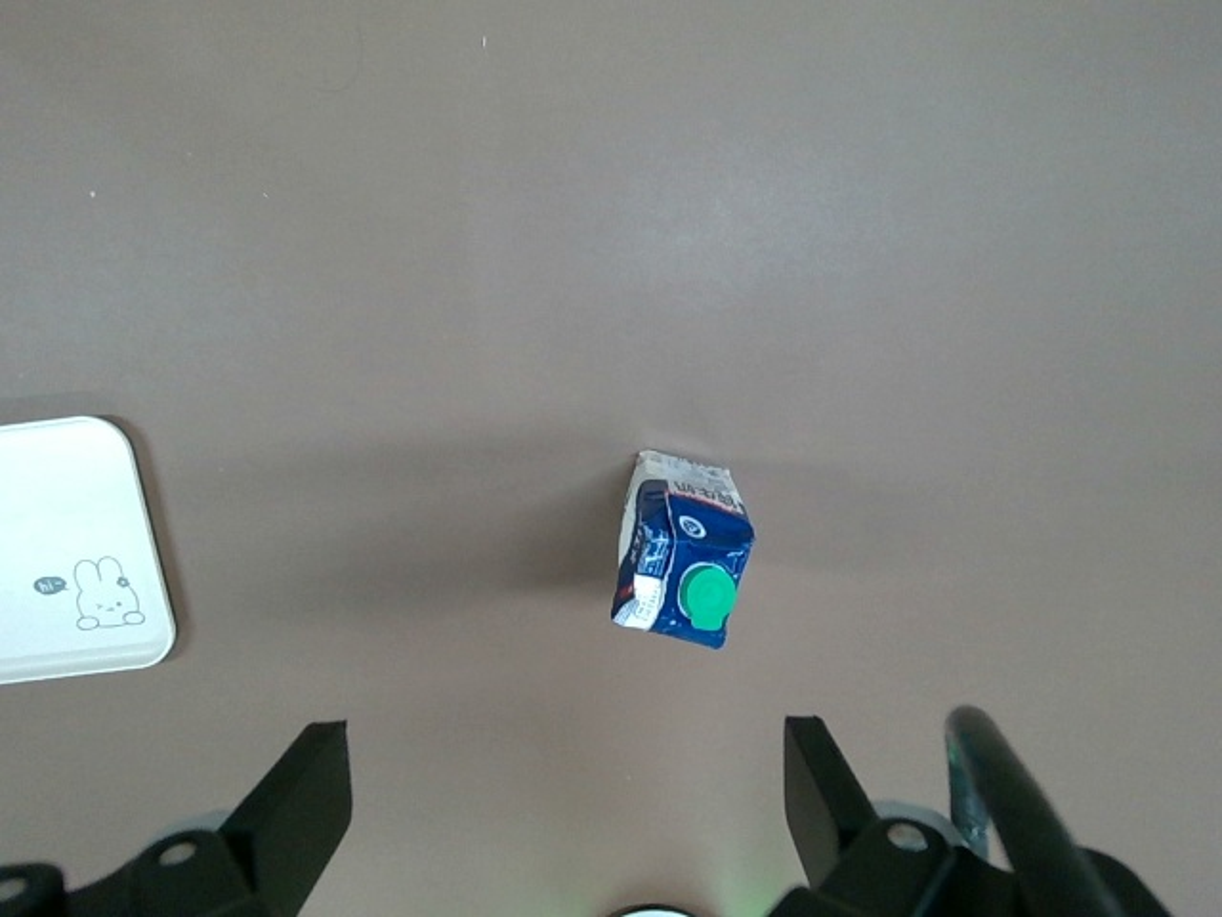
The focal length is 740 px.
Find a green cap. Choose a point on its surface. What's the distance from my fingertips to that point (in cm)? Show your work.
Where the fingertips would meet: at (566, 730), depth ≈ 16.4 cm
Green cap: at (707, 587), depth ≈ 41.3 cm
Ahead = object depth − fingertip depth = 41.3 − 16.4 = 24.9 cm
Right of the fingertips ≈ 6.2 cm
Down from the fingertips ≈ 1.1 cm
Total distance = √(ahead² + right² + down²) = √(24.9² + 6.2² + 1.1²) = 25.7 cm
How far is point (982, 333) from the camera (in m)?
0.584
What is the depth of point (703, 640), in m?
0.428
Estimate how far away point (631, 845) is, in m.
0.676
